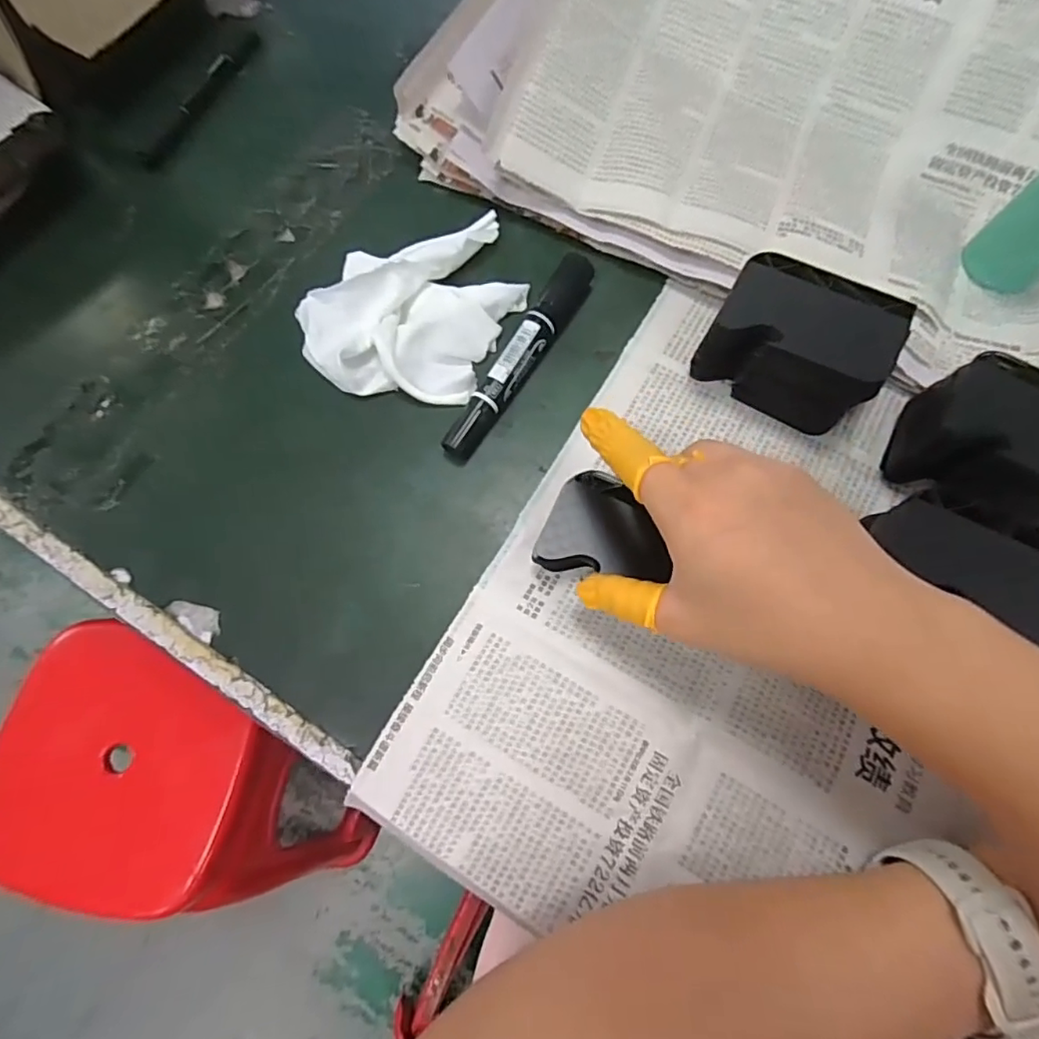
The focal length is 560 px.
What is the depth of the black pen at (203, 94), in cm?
40.1
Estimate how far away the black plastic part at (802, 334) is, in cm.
30.1
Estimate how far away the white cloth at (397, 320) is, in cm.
33.0
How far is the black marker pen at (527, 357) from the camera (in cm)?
32.4
